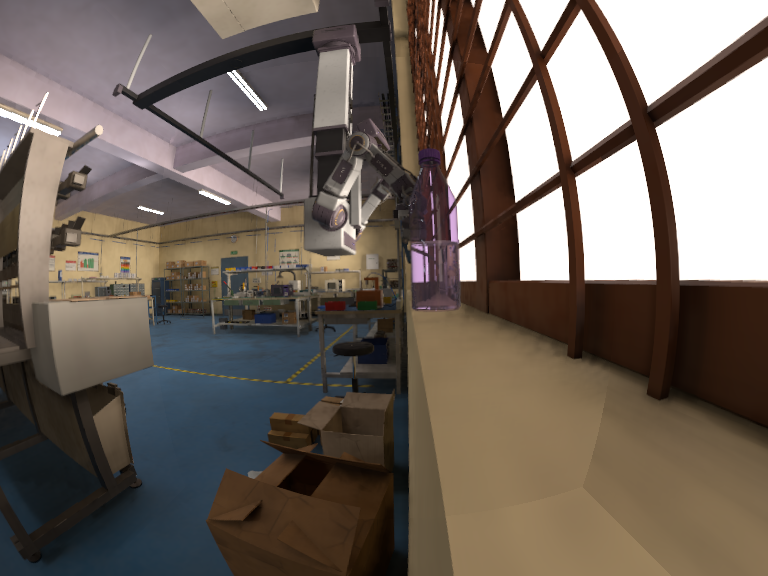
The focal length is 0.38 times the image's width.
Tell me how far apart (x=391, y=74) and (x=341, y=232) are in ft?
4.33

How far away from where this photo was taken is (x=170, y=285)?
9.70 meters

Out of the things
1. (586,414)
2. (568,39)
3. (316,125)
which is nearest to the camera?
(586,414)

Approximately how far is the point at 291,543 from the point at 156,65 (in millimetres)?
4303

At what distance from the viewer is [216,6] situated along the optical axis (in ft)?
3.58

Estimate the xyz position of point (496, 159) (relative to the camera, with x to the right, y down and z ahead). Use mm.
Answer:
(158, -181, 367)

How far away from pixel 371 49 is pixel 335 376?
139.34 inches

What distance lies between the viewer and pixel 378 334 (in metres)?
3.83

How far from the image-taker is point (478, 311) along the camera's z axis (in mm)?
411

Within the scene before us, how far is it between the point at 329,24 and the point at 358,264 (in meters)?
7.28

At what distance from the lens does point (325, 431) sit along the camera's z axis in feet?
4.08

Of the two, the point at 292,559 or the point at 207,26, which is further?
the point at 207,26

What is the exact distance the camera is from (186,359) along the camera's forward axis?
3.58m

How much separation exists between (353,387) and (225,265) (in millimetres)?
9152

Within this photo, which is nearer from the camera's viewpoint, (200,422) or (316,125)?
(316,125)

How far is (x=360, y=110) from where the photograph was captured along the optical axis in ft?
12.54

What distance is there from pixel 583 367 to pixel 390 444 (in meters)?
1.48

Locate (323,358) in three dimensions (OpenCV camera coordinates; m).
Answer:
(-0.565, 0.659, 2.657)

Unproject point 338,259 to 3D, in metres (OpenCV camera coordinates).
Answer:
(-1.431, -0.896, 9.149)

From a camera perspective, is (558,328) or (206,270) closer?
(558,328)

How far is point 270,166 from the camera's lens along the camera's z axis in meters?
5.81

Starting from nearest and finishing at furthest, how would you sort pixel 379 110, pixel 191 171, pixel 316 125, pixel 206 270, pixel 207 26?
pixel 316 125
pixel 207 26
pixel 379 110
pixel 191 171
pixel 206 270

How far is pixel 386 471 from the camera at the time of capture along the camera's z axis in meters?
0.81
